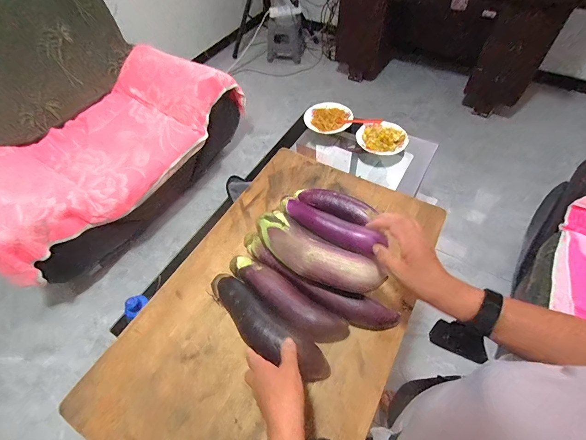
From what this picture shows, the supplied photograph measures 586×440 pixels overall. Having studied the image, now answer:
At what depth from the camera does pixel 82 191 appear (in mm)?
1230

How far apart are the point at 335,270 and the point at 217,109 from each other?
139.2 centimetres

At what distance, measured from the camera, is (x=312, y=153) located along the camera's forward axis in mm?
1404

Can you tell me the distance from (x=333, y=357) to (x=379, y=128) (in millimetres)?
968

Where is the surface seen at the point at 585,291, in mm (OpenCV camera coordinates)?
(853, 209, 899)

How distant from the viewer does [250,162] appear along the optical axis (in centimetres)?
185.9

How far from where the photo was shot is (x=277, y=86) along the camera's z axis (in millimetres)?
2261

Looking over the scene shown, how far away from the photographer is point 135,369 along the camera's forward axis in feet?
1.69

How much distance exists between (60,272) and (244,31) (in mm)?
2139

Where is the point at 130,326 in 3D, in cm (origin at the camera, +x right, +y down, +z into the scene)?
(-28.9, 19.1, 55.0)

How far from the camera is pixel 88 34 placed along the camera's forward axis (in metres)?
1.49

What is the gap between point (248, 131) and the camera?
191.2cm

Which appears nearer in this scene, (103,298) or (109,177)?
(109,177)

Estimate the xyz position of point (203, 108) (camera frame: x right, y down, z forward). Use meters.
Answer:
(-0.440, -0.549, 1.518)

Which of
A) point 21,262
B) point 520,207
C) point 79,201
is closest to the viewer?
point 21,262

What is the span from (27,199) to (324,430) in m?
1.19

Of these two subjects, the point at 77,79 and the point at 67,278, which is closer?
the point at 67,278

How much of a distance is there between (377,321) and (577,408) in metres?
0.32

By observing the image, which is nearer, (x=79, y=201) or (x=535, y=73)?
(x=79, y=201)

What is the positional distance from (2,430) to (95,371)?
112.0cm

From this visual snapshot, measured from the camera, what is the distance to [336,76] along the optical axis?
231.7 cm

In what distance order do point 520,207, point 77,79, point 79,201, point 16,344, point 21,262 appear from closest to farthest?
point 21,262 < point 79,201 < point 16,344 < point 77,79 < point 520,207

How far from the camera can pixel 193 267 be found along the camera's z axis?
61.2 centimetres
